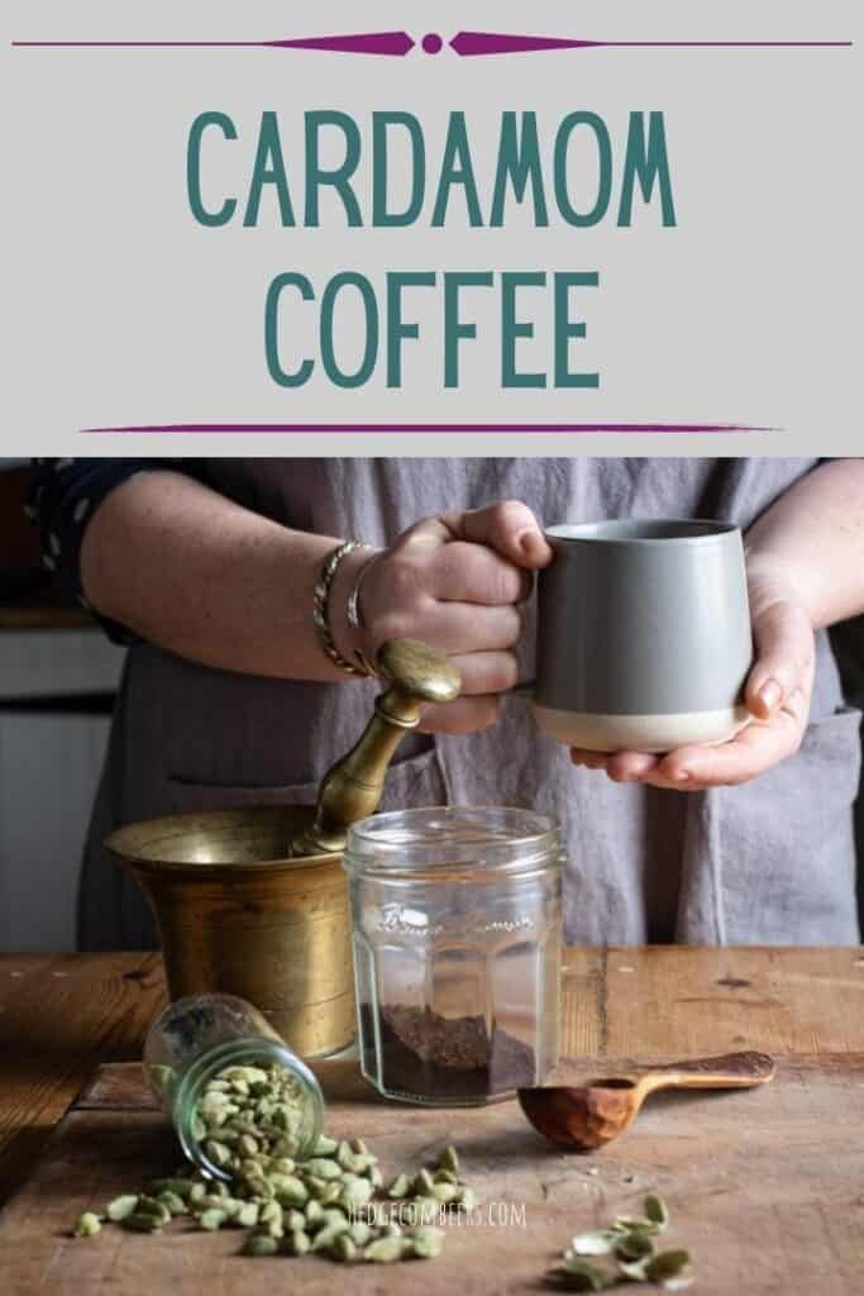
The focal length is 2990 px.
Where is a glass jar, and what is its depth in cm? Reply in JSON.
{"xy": [454, 951], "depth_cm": 113.9}
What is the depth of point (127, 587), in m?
1.386
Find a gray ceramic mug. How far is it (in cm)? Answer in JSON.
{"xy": [641, 635], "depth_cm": 112.5}
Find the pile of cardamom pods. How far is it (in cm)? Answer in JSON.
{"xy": [291, 1187], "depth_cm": 104.3}
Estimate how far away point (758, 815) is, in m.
1.415
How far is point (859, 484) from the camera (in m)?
1.357
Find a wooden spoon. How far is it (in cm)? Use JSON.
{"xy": [628, 1096], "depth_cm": 108.2}
